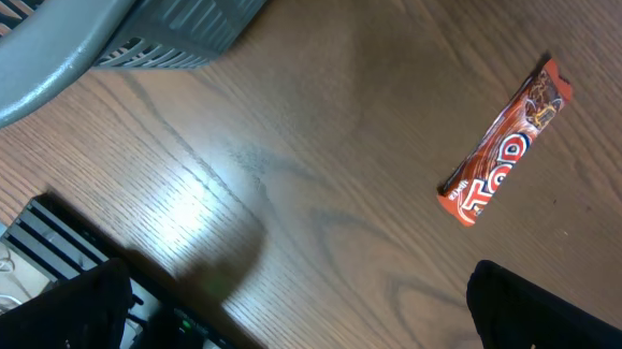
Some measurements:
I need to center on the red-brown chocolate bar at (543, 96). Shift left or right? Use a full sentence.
The lateral correction needed for the red-brown chocolate bar at (543, 96) is to the right.
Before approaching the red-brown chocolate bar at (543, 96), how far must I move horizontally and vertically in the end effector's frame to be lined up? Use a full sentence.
The alignment correction needed for the red-brown chocolate bar at (543, 96) in the tool frame is 246 mm right and 26 mm down.
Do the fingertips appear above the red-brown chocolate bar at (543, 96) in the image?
No.
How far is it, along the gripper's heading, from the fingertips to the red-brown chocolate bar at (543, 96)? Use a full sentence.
Counting only the direction the gripper points, the red-brown chocolate bar at (543, 96) is ahead of the jaw tips by 269 mm.
